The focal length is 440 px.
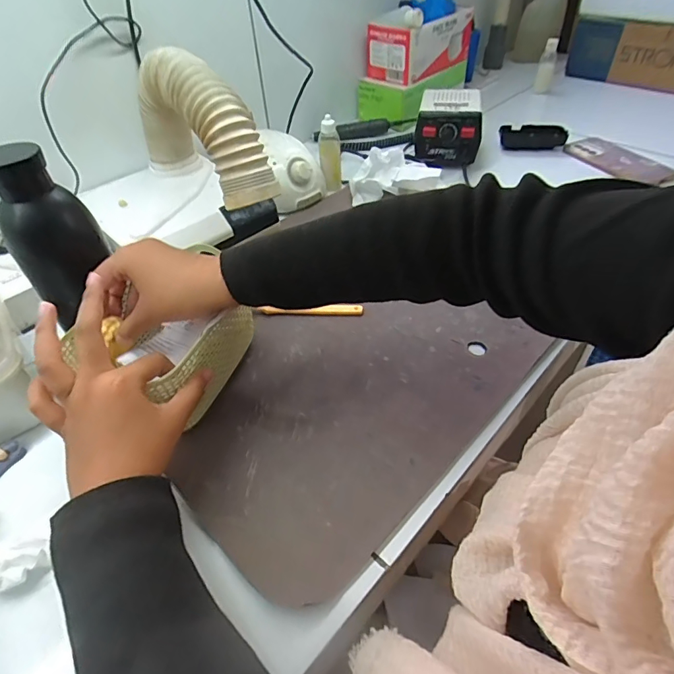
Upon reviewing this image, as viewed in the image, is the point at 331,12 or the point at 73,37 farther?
the point at 331,12

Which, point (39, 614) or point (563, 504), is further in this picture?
point (39, 614)

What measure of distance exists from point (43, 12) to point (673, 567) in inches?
27.04

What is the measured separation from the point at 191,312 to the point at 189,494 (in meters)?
0.145

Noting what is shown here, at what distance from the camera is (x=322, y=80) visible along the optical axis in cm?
87.1

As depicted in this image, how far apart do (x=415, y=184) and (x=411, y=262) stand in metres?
0.334

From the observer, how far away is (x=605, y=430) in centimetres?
19.0

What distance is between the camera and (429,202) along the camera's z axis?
32.7 centimetres

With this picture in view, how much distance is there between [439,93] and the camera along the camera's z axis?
73.7 cm

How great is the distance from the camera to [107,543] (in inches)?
9.54

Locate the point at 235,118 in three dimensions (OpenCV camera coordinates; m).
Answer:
(-0.100, -0.214, 0.427)

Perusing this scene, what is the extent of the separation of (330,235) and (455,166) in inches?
18.65

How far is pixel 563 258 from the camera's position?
0.271 metres

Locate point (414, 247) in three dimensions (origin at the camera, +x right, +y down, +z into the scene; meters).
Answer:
(0.057, -0.065, 0.318)

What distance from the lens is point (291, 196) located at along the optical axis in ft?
2.074

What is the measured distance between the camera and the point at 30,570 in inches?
12.05

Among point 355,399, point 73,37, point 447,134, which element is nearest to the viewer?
point 355,399

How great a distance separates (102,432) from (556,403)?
0.971ft

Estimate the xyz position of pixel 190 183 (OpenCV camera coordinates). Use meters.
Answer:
(-0.193, -0.202, 0.575)

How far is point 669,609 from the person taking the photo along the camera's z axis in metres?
0.128

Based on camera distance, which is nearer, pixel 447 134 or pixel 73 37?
pixel 73 37

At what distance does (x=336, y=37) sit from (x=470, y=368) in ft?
2.215

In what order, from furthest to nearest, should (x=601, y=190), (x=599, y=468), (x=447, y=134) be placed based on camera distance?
(x=447, y=134) > (x=601, y=190) > (x=599, y=468)
